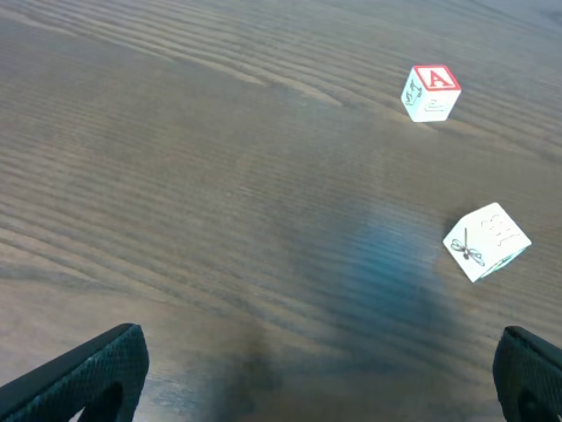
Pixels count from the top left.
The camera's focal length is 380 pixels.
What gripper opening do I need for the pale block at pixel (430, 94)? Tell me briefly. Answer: Measured across, the pale block at pixel (430, 94) comes to 1.7 in.
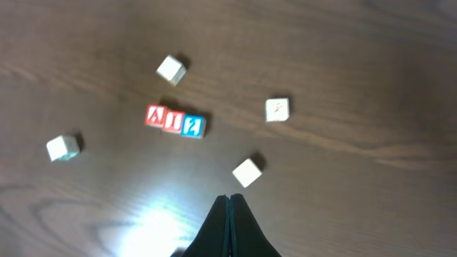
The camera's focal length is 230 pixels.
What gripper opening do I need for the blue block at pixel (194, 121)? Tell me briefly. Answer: Measured across, the blue block at pixel (194, 121) comes to 1.3 in.
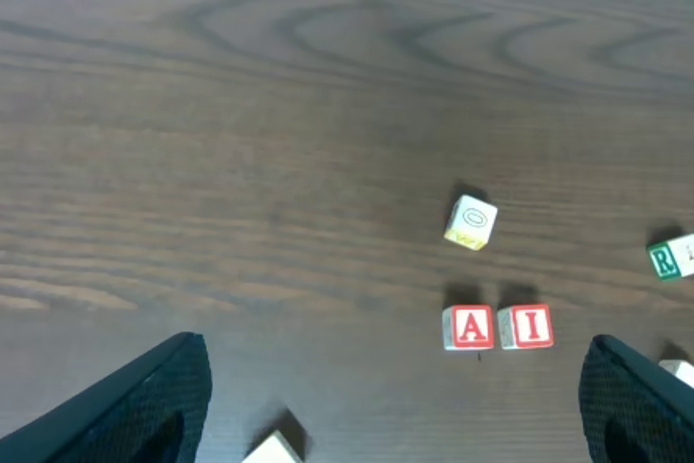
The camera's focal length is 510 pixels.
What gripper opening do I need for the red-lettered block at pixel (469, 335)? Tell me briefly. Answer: Measured across, the red-lettered block at pixel (469, 335) comes to 1.4 in.
